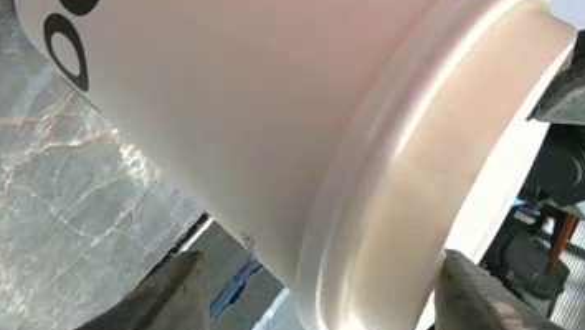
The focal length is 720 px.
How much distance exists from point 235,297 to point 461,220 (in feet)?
0.835

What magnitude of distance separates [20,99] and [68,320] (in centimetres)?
9.7

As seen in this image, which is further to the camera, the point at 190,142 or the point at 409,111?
the point at 190,142

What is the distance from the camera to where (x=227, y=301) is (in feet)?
1.186

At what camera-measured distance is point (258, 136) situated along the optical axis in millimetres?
130

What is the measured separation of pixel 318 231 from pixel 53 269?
150 mm

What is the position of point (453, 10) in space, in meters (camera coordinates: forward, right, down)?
(0.121, 0.028, -0.026)

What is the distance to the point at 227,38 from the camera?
13.6 cm

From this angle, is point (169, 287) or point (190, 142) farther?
point (190, 142)

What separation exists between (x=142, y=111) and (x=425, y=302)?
0.071 m

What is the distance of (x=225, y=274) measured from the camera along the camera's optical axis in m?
0.353

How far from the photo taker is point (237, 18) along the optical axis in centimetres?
13.6

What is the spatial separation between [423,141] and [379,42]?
0.064ft

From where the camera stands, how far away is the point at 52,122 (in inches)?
8.41

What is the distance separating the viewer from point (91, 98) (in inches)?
6.65

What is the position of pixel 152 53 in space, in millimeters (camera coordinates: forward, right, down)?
(147, -28, -23)

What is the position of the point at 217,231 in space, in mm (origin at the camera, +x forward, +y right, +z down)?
(330, -34, 31)

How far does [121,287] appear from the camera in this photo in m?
0.282

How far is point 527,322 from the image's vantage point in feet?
0.327
